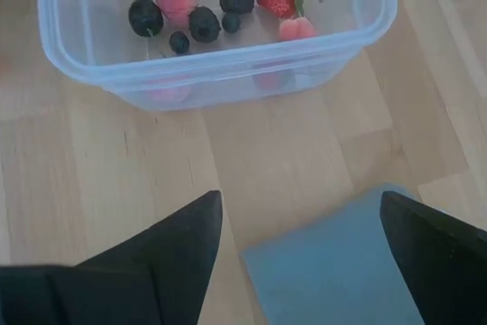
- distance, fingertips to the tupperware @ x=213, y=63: 84 millimetres.
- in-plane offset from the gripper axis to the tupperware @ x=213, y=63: 41 millimetres to the left and 51 millimetres up.
